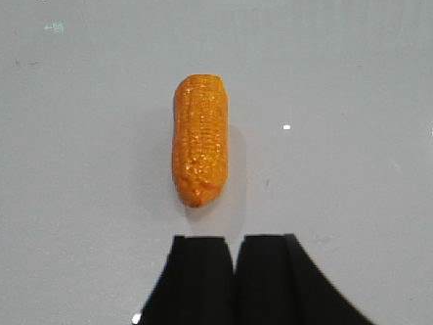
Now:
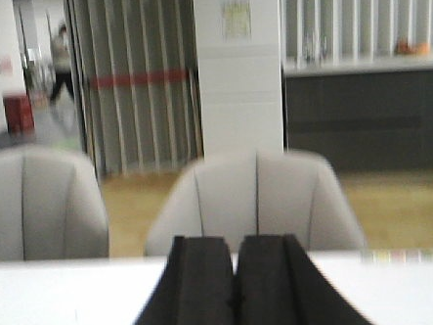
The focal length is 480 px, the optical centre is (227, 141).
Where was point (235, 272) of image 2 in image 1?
on the gripper
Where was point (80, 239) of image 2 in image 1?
out of view
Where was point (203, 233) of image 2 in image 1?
out of view
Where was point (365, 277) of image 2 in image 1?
out of view
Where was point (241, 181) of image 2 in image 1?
out of view
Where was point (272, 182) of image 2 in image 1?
out of view
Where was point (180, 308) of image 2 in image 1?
on the gripper
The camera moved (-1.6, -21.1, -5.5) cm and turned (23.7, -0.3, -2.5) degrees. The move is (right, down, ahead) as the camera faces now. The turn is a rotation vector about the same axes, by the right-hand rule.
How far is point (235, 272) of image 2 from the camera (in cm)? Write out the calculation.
In image 1: it moves with the camera, so can't triangulate
Depth by eye ≈ 10.2 cm
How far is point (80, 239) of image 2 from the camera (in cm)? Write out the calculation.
In image 1: out of view, so can't triangulate
Depth by eye ≈ 122.0 cm
